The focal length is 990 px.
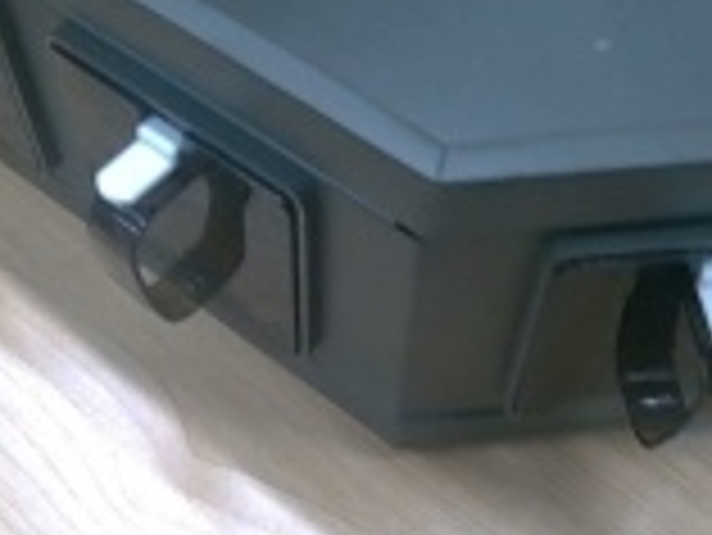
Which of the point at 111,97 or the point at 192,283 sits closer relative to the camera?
the point at 111,97

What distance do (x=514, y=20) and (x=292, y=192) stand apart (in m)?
0.070

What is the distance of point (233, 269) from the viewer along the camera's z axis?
27.2 centimetres

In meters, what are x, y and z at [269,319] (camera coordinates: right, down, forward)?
(-0.024, 0.015, 0.278)

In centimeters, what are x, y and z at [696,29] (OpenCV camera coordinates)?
(8.1, -5.6, 23.7)

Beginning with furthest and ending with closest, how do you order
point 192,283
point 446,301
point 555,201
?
point 192,283 → point 446,301 → point 555,201

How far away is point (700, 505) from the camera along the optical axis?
29.6 centimetres

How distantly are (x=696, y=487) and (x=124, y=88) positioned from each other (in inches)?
7.99

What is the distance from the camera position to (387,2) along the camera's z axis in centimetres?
24.1

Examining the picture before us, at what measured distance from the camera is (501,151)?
191 millimetres

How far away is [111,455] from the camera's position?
11.82 inches

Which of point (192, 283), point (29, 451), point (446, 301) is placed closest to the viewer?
point (446, 301)

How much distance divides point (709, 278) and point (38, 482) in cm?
20.0

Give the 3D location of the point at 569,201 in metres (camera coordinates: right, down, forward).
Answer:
(0.042, -0.013, 0.197)

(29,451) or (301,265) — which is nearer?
(301,265)

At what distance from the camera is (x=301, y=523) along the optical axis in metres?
0.289

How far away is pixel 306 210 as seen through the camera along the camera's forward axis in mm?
221

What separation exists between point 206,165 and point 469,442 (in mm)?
124

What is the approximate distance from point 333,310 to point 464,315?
0.040 m

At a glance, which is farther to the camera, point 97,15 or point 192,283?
point 192,283

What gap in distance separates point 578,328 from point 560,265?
3.5 centimetres

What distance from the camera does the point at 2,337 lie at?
0.323m

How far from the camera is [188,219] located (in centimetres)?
25.4
